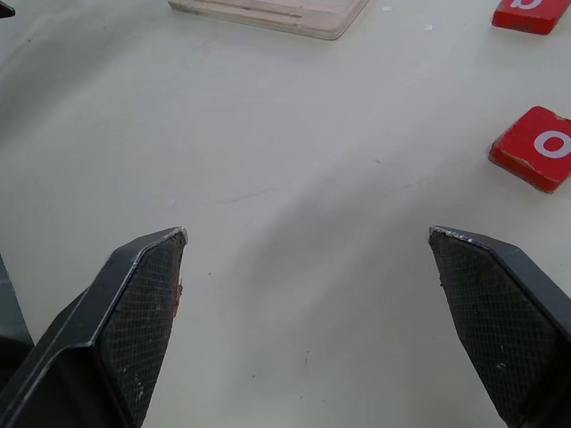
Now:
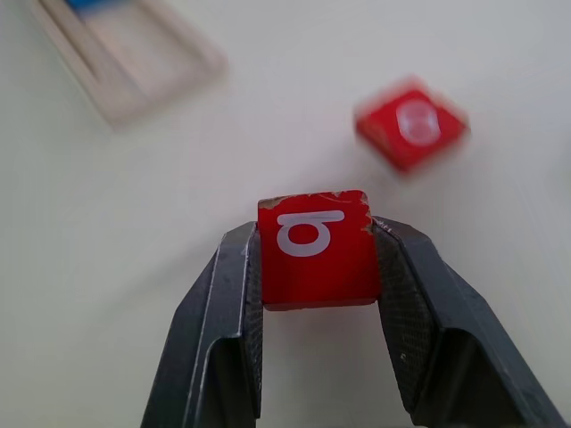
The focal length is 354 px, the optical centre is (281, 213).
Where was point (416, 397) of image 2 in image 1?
on the gripper
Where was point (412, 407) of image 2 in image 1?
on the gripper
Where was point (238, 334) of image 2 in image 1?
on the gripper
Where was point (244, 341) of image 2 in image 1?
on the gripper
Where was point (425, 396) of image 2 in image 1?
on the gripper
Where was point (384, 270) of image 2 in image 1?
on the gripper
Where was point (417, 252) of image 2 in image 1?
on the gripper
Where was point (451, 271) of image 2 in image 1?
on the gripper
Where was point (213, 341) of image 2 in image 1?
on the gripper
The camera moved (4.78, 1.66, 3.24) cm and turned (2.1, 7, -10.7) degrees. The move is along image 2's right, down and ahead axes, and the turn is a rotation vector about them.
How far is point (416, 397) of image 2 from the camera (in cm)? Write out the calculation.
Match in image 1: it moves with the camera, so can't triangulate
Depth by eye ~ 6.7 cm
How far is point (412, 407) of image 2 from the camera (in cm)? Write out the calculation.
Match in image 1: it moves with the camera, so can't triangulate
Depth by eye ~ 6.9 cm
